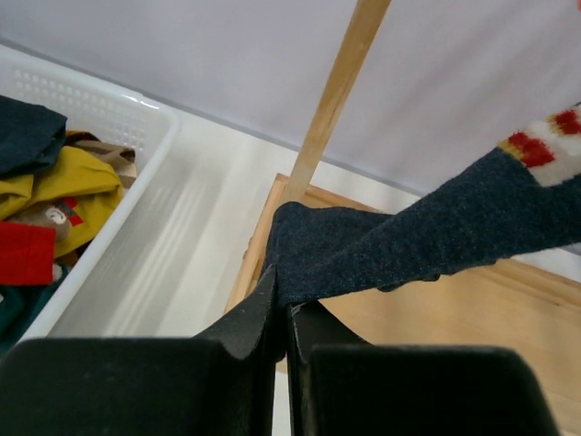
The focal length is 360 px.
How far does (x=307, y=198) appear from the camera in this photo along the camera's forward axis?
49.4 cm

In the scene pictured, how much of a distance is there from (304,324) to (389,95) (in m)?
0.521

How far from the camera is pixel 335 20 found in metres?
0.483

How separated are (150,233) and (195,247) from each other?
57 mm

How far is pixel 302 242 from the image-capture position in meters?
0.140

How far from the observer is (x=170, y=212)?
0.471 m

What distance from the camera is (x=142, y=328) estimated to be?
37.2 cm

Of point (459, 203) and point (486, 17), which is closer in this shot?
point (459, 203)

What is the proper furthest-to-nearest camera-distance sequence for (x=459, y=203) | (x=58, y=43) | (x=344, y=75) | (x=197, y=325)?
(x=58, y=43), (x=197, y=325), (x=344, y=75), (x=459, y=203)

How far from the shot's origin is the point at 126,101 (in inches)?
16.94

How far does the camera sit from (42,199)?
1.134 ft

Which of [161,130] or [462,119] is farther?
[462,119]

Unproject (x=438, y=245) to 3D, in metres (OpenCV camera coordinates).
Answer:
(0.038, 0.007, 0.092)

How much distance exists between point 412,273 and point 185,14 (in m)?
0.558

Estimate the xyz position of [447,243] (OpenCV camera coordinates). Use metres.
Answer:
(0.040, 0.006, 0.090)

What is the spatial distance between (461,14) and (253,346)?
20.37 inches

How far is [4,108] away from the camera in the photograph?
0.374 m

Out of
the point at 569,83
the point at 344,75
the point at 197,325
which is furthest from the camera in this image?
the point at 569,83

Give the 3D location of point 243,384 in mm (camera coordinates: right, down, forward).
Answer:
(-6, 22, 47)

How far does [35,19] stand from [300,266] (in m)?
0.701

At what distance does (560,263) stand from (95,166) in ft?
2.404

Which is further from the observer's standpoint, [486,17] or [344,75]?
[486,17]

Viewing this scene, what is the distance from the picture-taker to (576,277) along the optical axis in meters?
0.609
